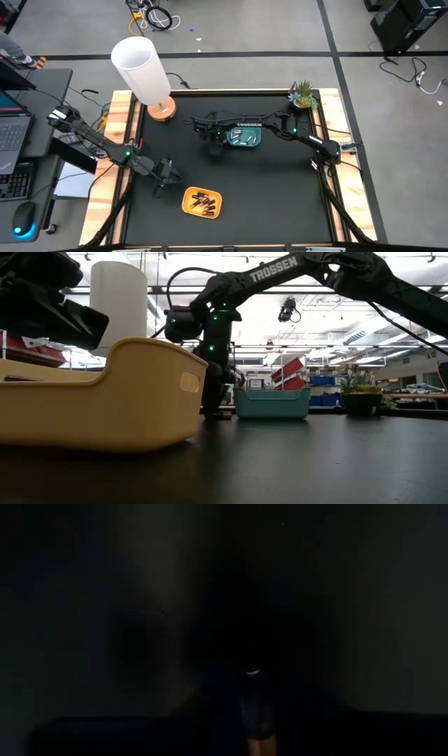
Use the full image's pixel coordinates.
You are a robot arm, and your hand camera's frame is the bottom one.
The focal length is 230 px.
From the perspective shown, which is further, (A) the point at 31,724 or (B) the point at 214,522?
(A) the point at 31,724

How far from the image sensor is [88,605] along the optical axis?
100mm

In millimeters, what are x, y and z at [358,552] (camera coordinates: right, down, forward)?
(57, -34, 98)

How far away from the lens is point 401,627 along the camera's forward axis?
10.7cm

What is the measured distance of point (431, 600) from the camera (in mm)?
104

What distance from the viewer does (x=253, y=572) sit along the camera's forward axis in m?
0.098

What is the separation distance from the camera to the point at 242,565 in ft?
0.320

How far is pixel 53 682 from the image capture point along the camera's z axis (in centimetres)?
10.8

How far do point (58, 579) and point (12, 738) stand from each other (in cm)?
8.7

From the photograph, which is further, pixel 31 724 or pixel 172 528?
pixel 31 724

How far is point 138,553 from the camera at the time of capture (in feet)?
0.312

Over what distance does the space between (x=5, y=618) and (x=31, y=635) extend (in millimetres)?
12

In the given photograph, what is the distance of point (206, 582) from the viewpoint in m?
0.099

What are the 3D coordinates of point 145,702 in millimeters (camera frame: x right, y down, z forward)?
(-40, 36, 113)

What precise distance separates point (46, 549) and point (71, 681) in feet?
0.197

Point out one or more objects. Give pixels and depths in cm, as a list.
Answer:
- dark battery (257, 714): 11.4 cm

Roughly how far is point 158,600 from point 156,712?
0.057m
